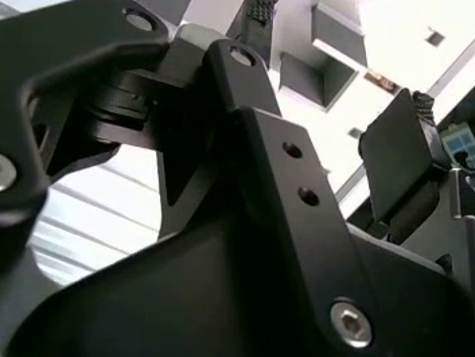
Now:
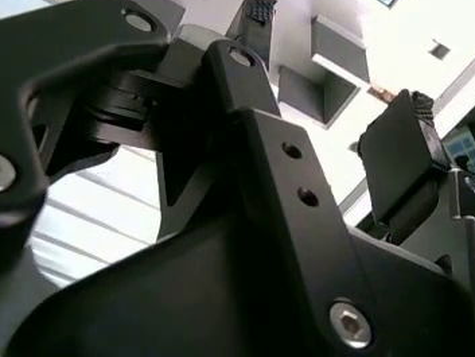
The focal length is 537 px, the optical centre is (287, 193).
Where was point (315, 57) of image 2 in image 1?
[315, 42]
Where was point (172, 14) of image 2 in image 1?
[178, 4]
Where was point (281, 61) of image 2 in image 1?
[283, 48]
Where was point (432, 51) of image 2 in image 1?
[428, 39]
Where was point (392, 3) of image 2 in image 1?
out of view
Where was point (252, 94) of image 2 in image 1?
on the gripper
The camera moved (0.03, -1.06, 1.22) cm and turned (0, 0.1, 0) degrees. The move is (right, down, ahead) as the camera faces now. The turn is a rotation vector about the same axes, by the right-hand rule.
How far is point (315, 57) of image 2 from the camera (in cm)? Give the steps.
Same point in image 1: (315, 42)
Lens distortion: small
With the camera's turn undone = (315, 42) rotated by (0, -0.1, 0) degrees = (314, 42)
Parallax in y = 42 − 57 = -15 px
Pixels from centre = 42 − 193 = -151 px
Depth = (focal length × move down − pixels from centre × move ahead) ÷ parallax = (537 × (-1.06) − (-151) × 1.22) ÷ (-15) = (-569.22 − (-184.22)) ÷ (-15) = -385 ÷ (-15) = 25.7 cm
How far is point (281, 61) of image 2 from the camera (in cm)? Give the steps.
Same point in image 1: (283, 48)
Lens distortion: small
With the camera's turn undone = (283, 48) rotated by (0, -0.1, 0) degrees = (282, 48)
Parallax in y = 48 − 61 = -13 px
Pixels from centre = 48 − 193 = -145 px
Depth = (focal length × move down − pixels from centre × move ahead) ÷ parallax = (537 × (-1.06) − (-145) × 1.22) ÷ (-13) = (-569.22 − (-176.9)) ÷ (-13) = -392.32 ÷ (-13) = 30.2 cm
